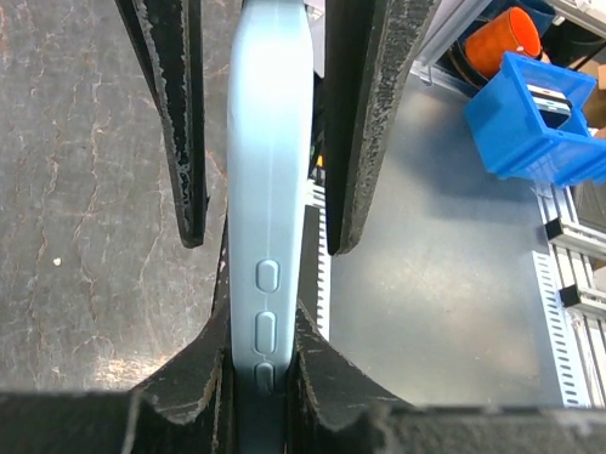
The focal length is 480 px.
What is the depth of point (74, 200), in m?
0.465
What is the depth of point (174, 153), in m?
0.097
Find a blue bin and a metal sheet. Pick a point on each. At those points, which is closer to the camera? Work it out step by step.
Blue bin: at (519, 146), depth: about 68.1 cm
Metal sheet: at (437, 316), depth: about 57.9 cm
Depths: 57.9 < 68.1
Closer to the camera: metal sheet
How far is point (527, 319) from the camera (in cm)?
63.9
